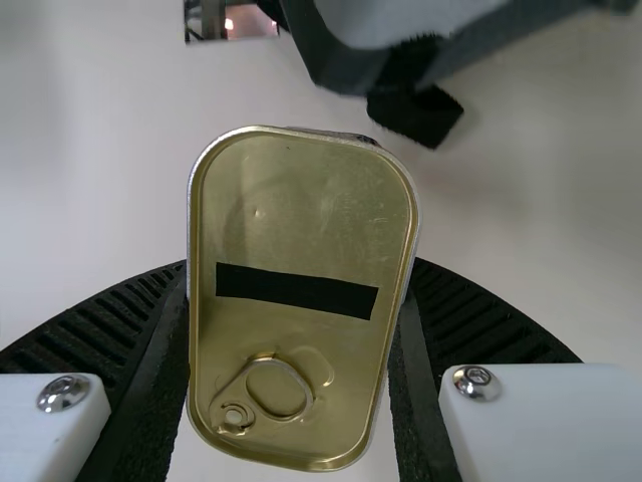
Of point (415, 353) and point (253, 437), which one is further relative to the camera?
point (253, 437)

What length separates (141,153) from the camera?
23.8 centimetres

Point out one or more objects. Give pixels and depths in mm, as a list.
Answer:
- gold-lidded metal SPAM tin (301,211): 92 mm

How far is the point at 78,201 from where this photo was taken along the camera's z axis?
0.237m

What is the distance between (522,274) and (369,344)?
0.528 ft

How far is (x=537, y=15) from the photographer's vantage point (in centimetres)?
14.0

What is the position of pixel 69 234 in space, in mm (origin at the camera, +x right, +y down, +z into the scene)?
(-153, -4, 236)

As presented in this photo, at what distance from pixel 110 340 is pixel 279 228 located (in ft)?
0.140

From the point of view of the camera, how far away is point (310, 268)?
95mm

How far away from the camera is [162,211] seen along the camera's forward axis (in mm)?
235

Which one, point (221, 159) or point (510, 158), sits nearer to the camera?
point (221, 159)

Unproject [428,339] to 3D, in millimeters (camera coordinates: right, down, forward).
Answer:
(22, 21, 82)

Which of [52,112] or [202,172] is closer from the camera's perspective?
[202,172]

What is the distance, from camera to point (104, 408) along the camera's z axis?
0.209 feet

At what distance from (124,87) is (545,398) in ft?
0.873

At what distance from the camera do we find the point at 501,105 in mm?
229

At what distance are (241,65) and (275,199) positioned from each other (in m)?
0.180

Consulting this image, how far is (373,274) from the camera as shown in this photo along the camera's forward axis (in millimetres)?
95
